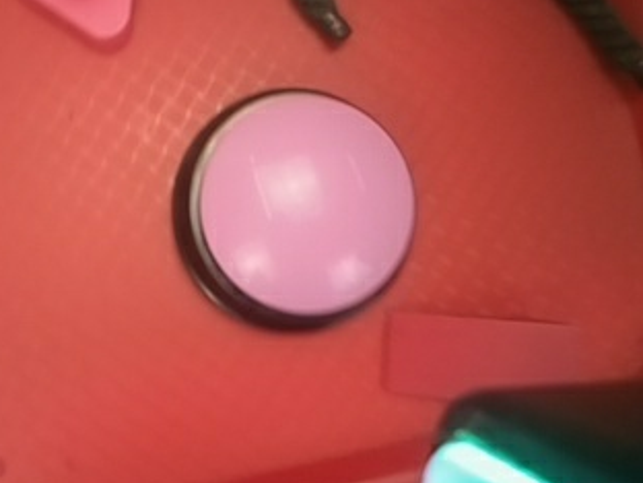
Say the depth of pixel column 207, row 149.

About 230 millimeters

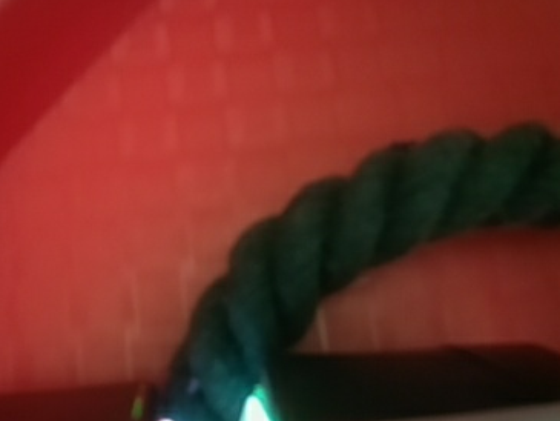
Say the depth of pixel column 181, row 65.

About 76 millimeters

